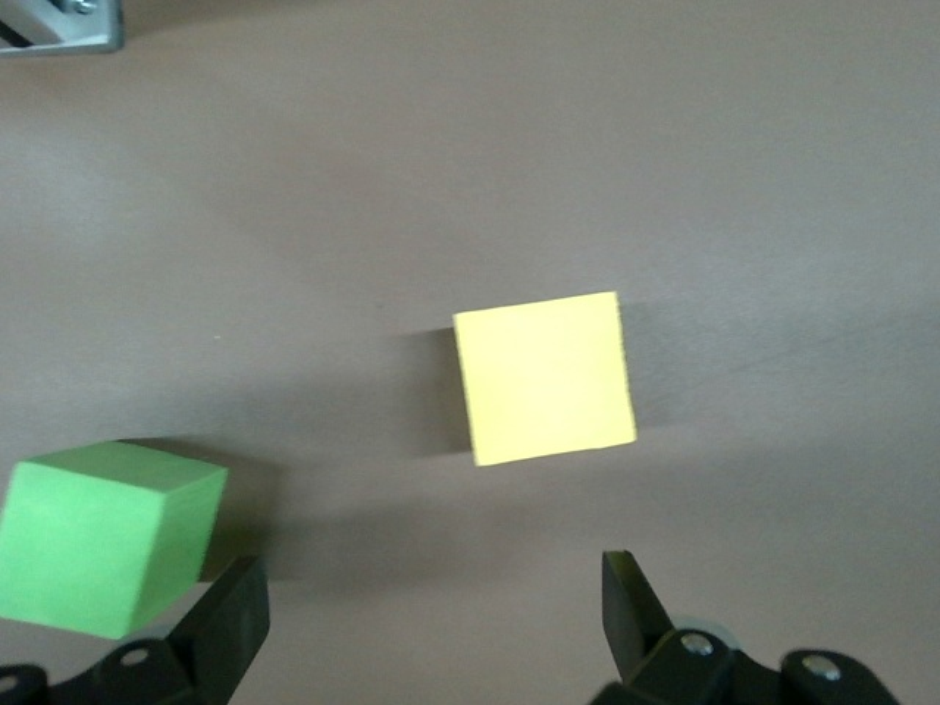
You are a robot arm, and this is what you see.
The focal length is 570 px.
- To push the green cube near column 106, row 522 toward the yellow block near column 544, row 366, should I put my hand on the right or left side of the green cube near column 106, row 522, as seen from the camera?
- left
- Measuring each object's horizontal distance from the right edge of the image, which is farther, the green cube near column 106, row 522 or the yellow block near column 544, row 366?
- the green cube
